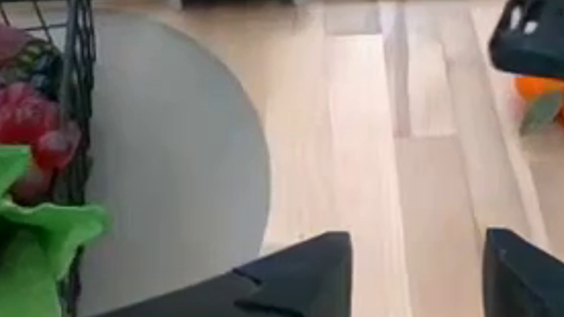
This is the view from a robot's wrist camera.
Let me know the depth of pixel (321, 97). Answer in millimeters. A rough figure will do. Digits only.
505
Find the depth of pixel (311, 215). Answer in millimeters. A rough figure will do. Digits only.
448
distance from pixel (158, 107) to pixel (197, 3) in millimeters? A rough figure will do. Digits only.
116
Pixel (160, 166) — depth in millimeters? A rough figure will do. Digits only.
482
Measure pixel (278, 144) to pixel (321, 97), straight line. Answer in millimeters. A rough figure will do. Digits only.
53
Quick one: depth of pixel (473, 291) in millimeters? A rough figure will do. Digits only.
406
